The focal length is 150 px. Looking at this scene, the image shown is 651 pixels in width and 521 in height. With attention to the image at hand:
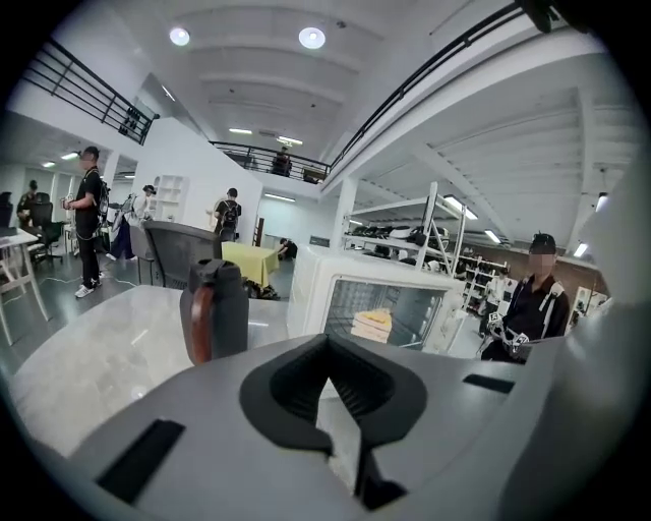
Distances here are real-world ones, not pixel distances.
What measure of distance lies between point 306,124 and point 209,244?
22.742ft

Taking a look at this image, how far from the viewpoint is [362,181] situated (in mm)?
3350

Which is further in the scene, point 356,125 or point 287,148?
point 287,148

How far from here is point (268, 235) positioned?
18.183ft

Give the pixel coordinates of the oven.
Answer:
(387, 305)

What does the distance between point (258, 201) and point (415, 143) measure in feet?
10.471

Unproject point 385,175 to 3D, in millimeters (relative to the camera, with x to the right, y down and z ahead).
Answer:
(1228, -1749, 2826)

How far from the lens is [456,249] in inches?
51.14

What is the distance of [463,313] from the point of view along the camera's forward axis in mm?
1755

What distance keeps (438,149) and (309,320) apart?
2.625 meters

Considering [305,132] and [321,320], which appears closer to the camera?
[321,320]

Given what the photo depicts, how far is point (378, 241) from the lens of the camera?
1.741m

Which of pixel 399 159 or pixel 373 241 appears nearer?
pixel 373 241

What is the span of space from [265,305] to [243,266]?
916mm

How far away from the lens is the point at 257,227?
15.379 ft

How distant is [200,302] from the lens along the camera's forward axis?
0.165m

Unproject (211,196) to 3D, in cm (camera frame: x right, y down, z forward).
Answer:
(-259.4, -144.1, 288.4)

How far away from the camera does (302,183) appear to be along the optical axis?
4716mm
